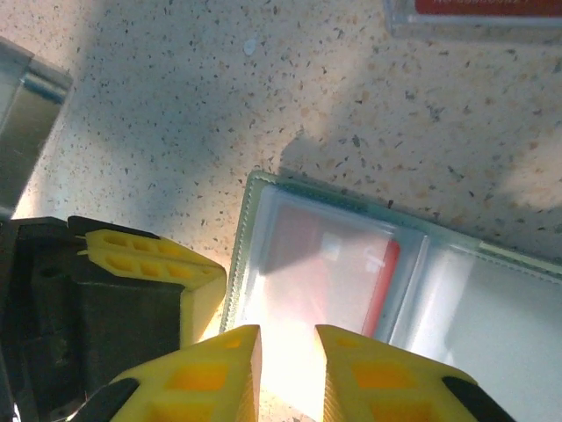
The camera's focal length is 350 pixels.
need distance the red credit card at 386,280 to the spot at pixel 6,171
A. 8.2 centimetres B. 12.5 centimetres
B
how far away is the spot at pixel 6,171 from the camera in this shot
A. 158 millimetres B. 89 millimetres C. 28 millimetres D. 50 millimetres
B
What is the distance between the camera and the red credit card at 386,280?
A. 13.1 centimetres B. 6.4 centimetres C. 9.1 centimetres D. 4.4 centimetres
A
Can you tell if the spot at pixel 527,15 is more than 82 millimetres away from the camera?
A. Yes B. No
A
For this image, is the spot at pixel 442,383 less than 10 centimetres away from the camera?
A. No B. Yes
B
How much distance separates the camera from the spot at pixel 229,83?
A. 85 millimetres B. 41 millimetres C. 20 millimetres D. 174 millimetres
D
